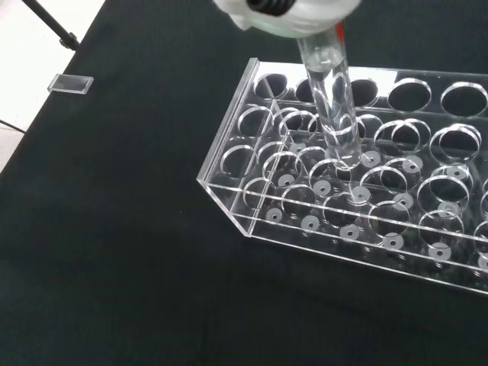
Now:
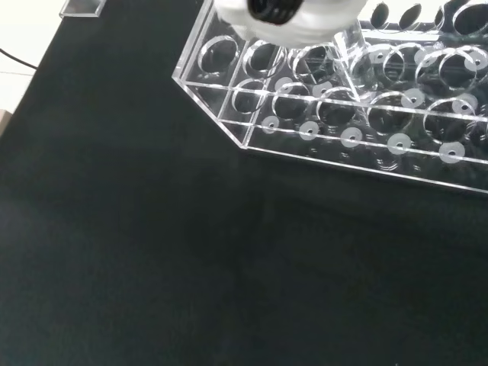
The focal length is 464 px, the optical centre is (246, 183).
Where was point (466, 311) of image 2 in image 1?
out of view
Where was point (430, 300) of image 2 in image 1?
out of view
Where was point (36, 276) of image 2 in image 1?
[8, 348]
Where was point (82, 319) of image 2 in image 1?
out of view
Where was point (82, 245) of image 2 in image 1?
[56, 318]
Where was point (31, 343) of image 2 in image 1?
out of view
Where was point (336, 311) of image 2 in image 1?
out of view
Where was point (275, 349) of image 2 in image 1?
out of view
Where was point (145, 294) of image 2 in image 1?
out of view
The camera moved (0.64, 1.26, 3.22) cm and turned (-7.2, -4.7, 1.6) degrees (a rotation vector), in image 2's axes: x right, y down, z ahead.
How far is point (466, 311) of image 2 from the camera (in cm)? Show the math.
Same point in image 1: out of view, so can't triangulate
Depth ≈ 19.7 cm
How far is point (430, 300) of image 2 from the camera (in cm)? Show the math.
Same point in image 1: out of view, so can't triangulate
Depth ≈ 20.4 cm
